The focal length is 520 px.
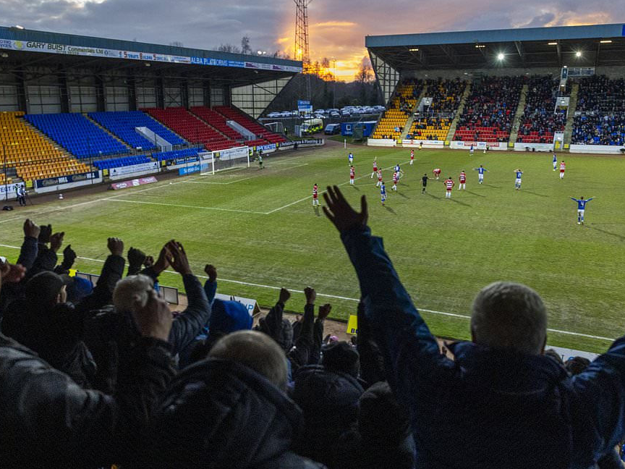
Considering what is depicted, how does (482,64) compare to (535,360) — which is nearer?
(535,360)

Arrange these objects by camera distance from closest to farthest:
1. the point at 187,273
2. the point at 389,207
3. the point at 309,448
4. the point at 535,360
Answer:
the point at 535,360
the point at 309,448
the point at 187,273
the point at 389,207

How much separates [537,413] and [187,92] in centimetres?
6043

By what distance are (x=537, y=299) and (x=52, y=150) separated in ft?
139

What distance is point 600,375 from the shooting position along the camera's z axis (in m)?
2.18

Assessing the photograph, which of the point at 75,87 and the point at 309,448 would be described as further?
the point at 75,87

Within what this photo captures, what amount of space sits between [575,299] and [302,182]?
2303 cm

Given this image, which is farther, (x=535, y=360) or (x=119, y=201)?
(x=119, y=201)

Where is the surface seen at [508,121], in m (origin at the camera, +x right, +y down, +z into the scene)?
(22.97, -13.16, 60.63)

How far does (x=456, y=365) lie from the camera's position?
2205 millimetres

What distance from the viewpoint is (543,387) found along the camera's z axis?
2.02 meters

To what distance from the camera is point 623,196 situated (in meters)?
28.5

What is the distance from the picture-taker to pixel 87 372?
454 centimetres

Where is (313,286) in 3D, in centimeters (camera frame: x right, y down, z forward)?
(4, 158, 1603)

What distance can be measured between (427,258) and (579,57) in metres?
55.3

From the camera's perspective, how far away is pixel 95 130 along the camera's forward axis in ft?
146

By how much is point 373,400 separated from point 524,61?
70.5 metres

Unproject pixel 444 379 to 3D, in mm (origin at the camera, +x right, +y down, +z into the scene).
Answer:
(548, 601, 2161)

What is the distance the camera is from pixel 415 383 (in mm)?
2274

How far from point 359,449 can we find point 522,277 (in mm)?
14681

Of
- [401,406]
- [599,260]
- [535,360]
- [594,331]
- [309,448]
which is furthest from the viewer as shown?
[599,260]

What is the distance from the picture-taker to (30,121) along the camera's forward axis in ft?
136

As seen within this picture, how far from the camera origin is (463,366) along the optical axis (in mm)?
2163
